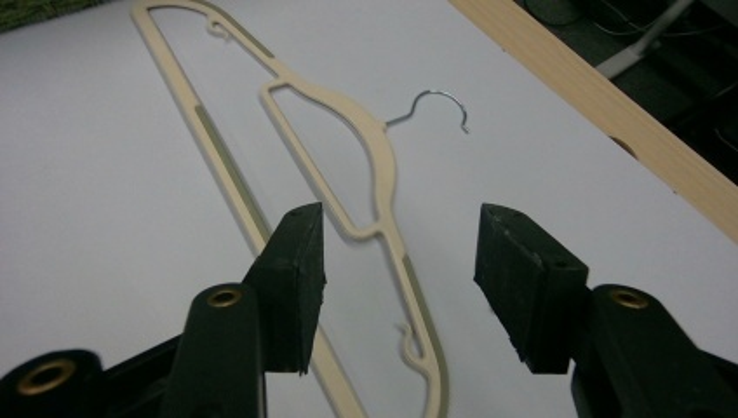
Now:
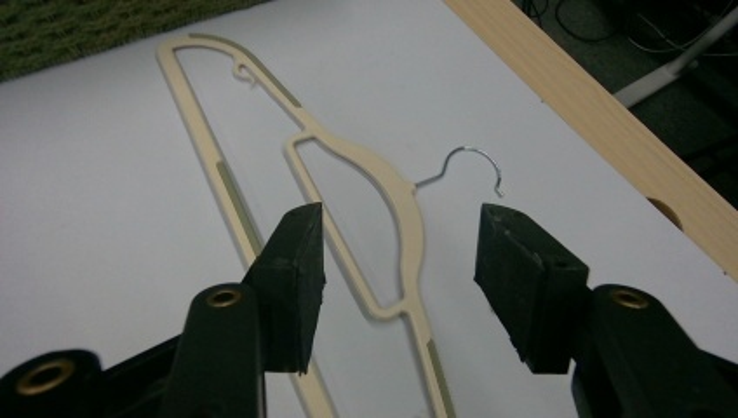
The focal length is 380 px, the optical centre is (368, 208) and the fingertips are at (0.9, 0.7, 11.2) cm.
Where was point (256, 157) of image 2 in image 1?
[233, 102]
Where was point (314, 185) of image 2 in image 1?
[289, 126]
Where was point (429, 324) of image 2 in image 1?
[402, 241]
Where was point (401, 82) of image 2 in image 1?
[369, 35]
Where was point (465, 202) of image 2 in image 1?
[433, 138]
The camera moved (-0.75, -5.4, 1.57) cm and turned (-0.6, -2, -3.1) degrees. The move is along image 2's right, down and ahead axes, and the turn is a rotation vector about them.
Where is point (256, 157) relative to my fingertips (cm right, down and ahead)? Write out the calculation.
Same point in image 1: (233, 102)
Lens distortion: small
Corrected for the turn = (233, 102) rotated by (0.6, 2, 3.1) degrees = (253, 92)
Parallax in y = 92 - 157 = -65 px
Pixels from centre = 92 - 208 = -116 px
Depth = (focal length * move down - pixels from centre * move ahead) / parallax = (380 * (-5.4) - (-116) * 1.57) / (-65) = (-2052 - (-182.12)) / (-65) = -1869.88 / (-65) = 28.8 cm
Right of the camera = (x - centre x) * depth / focal length = (256 - 368) * 28.8 / 380 = -8.5 cm
Down from the camera = (y - centre y) * depth / focal length = (157 - 208) * 28.8 / 380 = -3.9 cm
Offset = (right, down, depth) - fingertips = (-8.5, -3.9, 28.8) - (0.9, 0.7, 11.2) = (-9.4, -4.6, 17.6) cm
Is that point where the fingertips would close? no
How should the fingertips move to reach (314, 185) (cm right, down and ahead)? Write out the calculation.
Same point in image 1: (289, 126)
Lens distortion: small
Corrected for the turn = (289, 126) rotated by (0.6, 2, 3.1) degrees = (307, 119)
Parallax in y = 119 - 185 = -66 px
Pixels from centre = 119 - 208 = -89 px
Depth = (focal length * move down - pixels from centre * move ahead) / parallax = (380 * (-5.4) - (-89) * 1.57) / (-66) = (-2052 - (-139.73)) / (-66) = -1912.27 / (-66) = 29.0 cm
Right of the camera = (x - centre x) * depth / focal length = (314 - 368) * 29.0 / 380 = -4.1 cm
Down from the camera = (y - centre y) * depth / focal length = (185 - 208) * 29.0 / 380 = -1.8 cm
Offset = (right, down, depth) - fingertips = (-4.1, -1.8, 29.0) - (0.9, 0.7, 11.2) = (-5.0, -2.5, 17.8) cm
Is that point where the fingertips would close? no
